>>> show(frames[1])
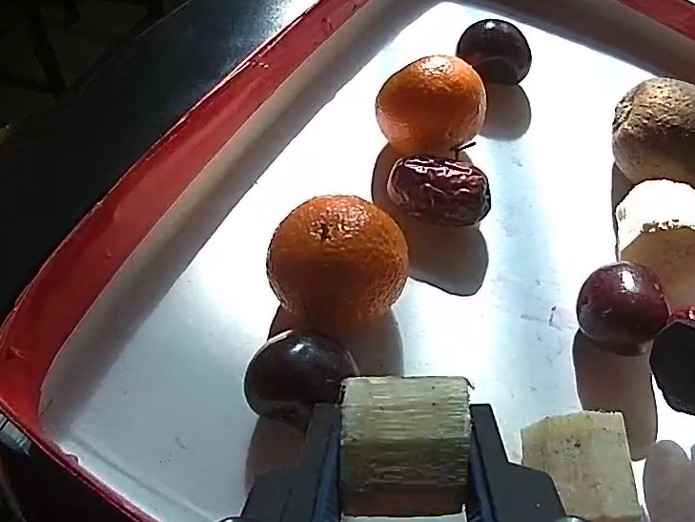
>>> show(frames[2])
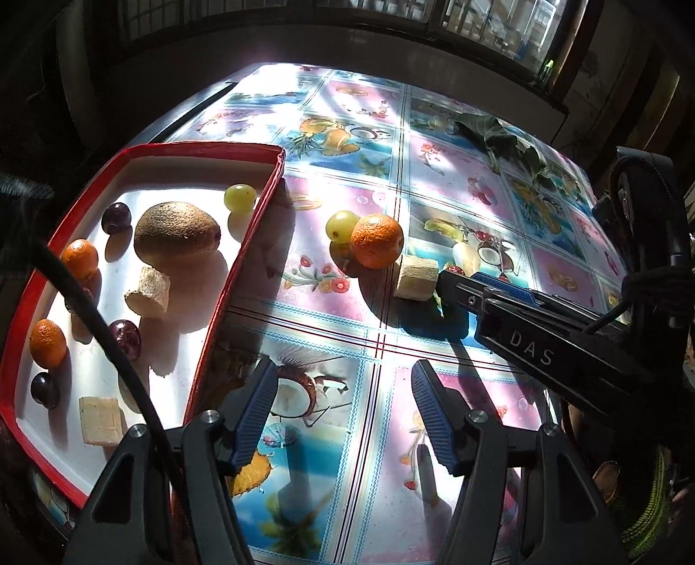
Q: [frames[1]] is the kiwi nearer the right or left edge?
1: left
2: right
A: 2
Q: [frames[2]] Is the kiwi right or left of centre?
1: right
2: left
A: 2
